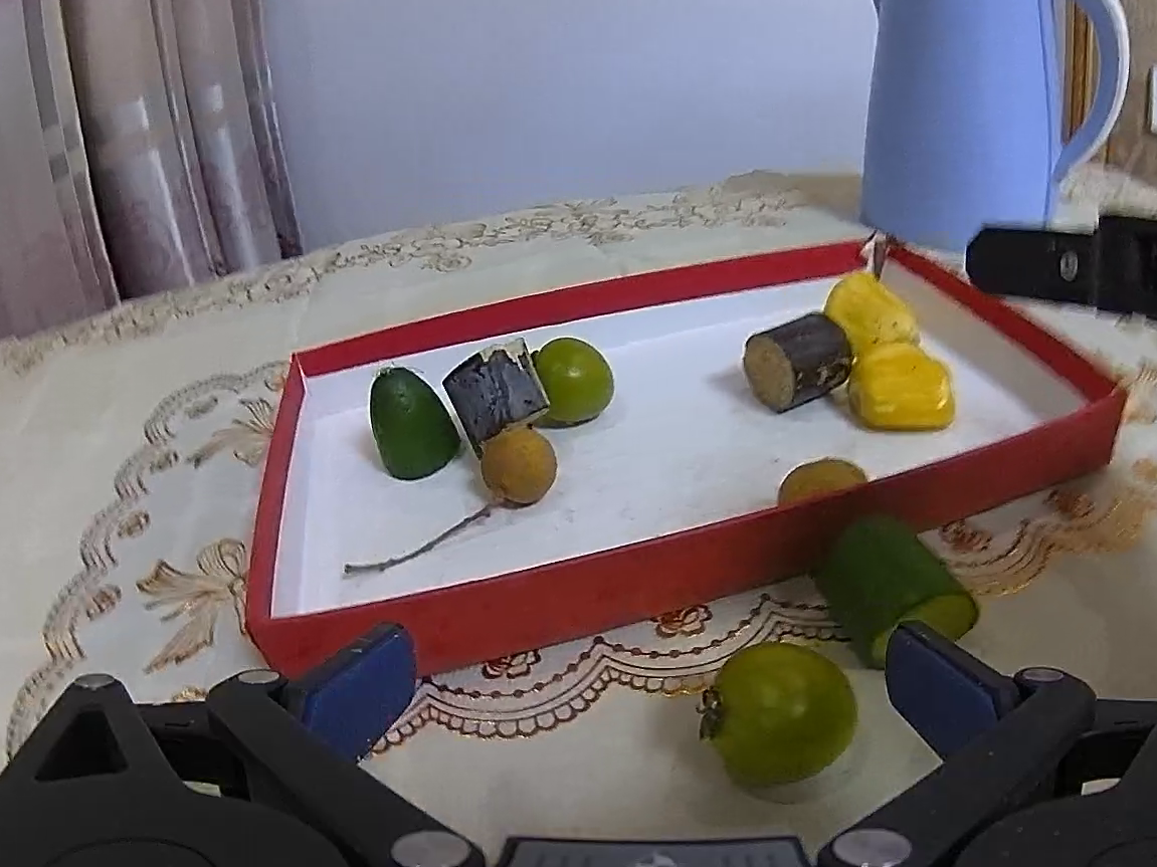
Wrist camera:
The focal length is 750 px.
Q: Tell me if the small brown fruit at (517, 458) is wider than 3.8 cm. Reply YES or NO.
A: NO
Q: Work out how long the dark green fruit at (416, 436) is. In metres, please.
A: 0.045
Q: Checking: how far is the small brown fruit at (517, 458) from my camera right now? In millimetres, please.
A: 258
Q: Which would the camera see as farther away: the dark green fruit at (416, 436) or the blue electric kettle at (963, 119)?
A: blue electric kettle
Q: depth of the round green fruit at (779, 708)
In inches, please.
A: 6.4
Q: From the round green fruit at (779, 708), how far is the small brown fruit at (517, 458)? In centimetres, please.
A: 13.4
